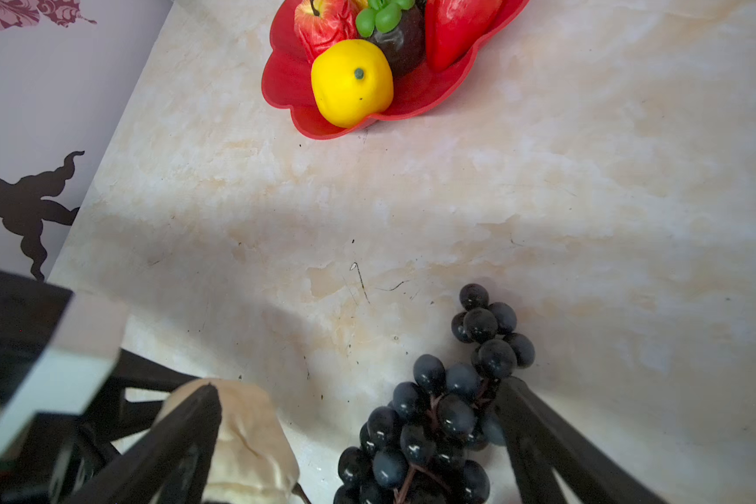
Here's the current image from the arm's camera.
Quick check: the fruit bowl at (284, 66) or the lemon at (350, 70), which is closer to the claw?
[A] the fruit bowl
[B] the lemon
[B]
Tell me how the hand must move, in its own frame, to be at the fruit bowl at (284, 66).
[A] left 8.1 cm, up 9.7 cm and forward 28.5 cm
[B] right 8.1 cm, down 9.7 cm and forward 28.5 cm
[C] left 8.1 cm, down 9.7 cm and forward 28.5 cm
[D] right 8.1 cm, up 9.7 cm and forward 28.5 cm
[A]
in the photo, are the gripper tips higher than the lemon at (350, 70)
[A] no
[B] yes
[A]
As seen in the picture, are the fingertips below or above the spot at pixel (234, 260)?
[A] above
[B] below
[B]
